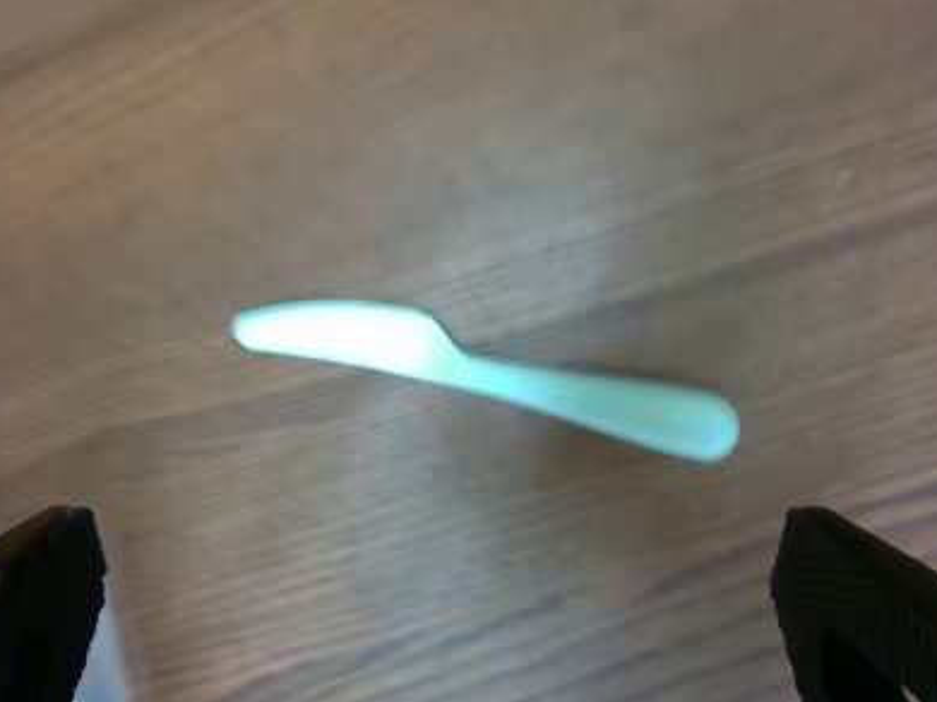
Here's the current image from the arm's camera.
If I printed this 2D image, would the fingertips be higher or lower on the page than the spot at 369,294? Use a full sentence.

In the 2D image, the fingertips appear lower than the spot at 369,294.

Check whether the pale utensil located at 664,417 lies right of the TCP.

Yes

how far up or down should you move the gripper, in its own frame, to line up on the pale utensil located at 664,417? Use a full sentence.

In the gripper frame, the vertical correction needed to align with the pale utensil located at 664,417 is 0.084 meters down.

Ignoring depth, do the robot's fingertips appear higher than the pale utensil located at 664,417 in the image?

No.

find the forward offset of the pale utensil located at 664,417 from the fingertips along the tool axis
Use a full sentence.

To be level with the pale utensil located at 664,417, the gripper must still advance 0.147 meters.

